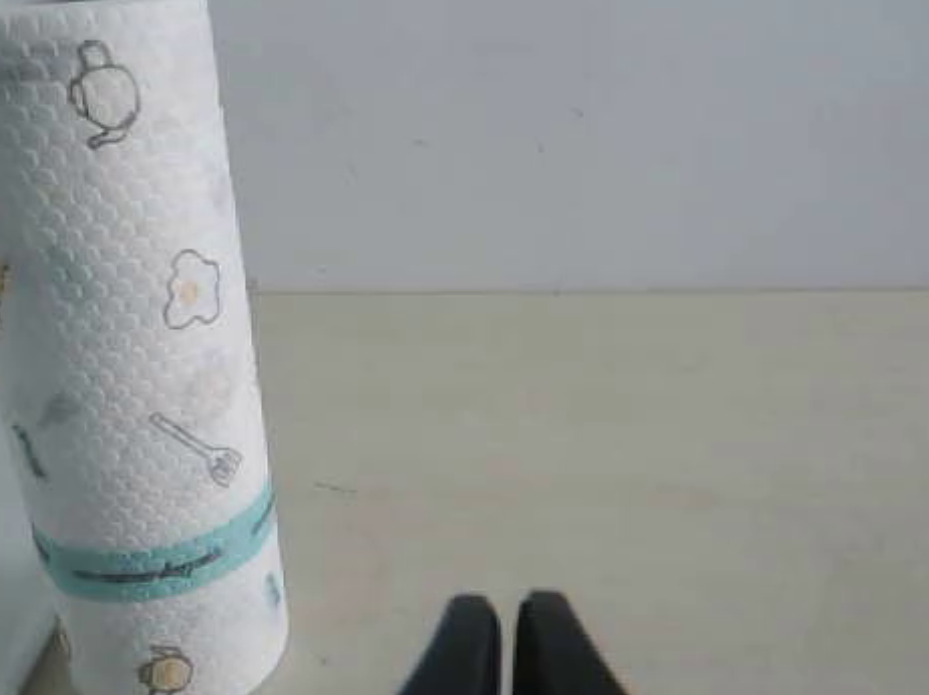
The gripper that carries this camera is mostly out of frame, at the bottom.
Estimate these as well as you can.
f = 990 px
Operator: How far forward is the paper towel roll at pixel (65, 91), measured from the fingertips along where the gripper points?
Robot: 17.1 centimeters
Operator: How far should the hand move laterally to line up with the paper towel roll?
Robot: 11.4 centimeters left
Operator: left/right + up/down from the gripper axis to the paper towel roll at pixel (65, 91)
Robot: 11.4 centimeters left, then 5.6 centimeters up
